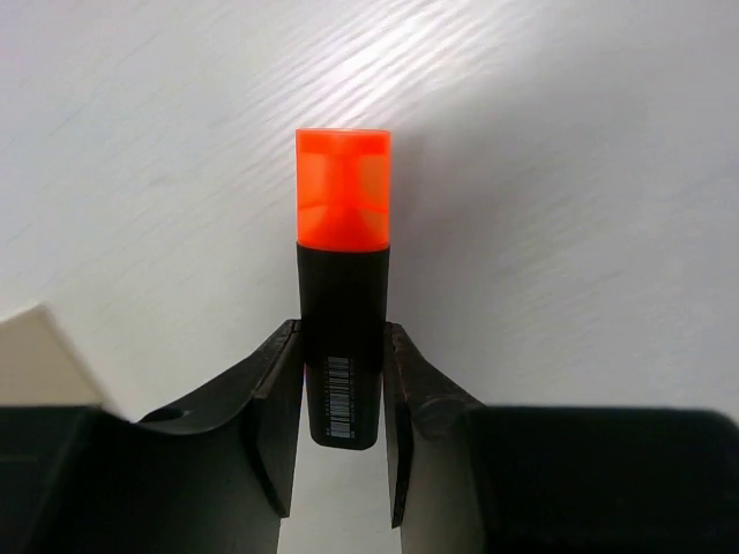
How far off is the orange-capped highlighter at (343, 192) from whoever took this picture? In cm, please. Round it. Just the number.
12
Depth difference? the spot at pixel (216, 309) vs. the spot at pixel (452, 97). In cm, please. Round it. Just the number.
4
What depth would a depth sensor at the camera report for the tray at (32, 358)? In cm, please. Round it. Just the number.
23
Let me know whether the spot at pixel (572, 203) is farther from the camera than 30 centimeters.
Nope
the depth at the spot at pixel (281, 353)? In cm, please. Round it. Just the number.
11
By what amount is the spot at pixel (228, 159) deeper than the spot at pixel (353, 389)? In cm, please. Round it. Just the number.
4
What's the z-distance of the spot at pixel (265, 283) from the camera? In cm, please. Round it. Just the number.
20
